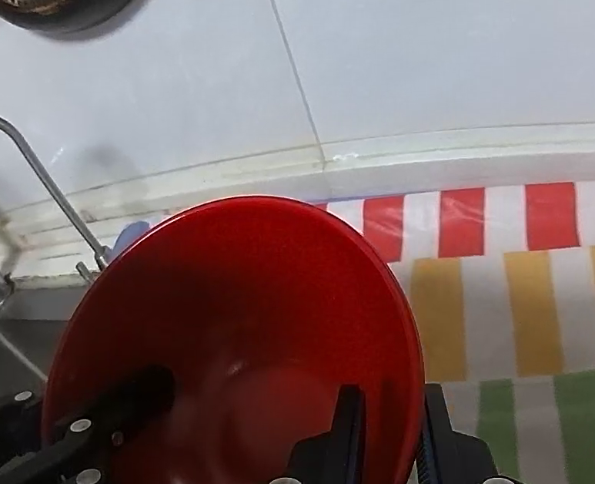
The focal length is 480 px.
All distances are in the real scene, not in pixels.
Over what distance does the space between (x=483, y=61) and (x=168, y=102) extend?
248 millimetres

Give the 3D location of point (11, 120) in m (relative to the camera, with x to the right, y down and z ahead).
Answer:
(-0.308, -0.129, 0.426)

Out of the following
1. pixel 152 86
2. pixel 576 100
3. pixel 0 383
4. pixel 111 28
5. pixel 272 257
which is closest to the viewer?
pixel 272 257

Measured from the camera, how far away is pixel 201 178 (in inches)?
16.87

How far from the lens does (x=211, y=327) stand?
0.151 meters

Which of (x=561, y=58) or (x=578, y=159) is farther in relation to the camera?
(x=578, y=159)

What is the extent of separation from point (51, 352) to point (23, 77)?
265mm

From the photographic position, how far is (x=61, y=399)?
12.6 centimetres

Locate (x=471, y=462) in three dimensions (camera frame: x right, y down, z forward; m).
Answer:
(0.031, 0.041, 0.078)

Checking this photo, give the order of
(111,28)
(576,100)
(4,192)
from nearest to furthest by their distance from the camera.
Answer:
(576,100)
(111,28)
(4,192)

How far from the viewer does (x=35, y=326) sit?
0.464 metres

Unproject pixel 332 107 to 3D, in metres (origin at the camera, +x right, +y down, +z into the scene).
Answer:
(0.024, -0.102, 0.351)

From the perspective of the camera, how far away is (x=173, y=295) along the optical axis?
0.482ft

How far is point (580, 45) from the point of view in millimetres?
261

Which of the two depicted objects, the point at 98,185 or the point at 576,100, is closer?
the point at 576,100

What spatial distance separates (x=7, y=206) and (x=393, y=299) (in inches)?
23.36

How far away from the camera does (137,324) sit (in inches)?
5.73

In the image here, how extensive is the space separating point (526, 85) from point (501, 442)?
0.240m

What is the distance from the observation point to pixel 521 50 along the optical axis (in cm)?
27.9

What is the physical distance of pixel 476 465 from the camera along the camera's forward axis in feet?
0.251

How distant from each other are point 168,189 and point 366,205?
0.641ft

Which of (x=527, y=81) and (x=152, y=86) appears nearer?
(x=527, y=81)

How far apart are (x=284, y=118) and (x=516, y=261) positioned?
20.6 centimetres
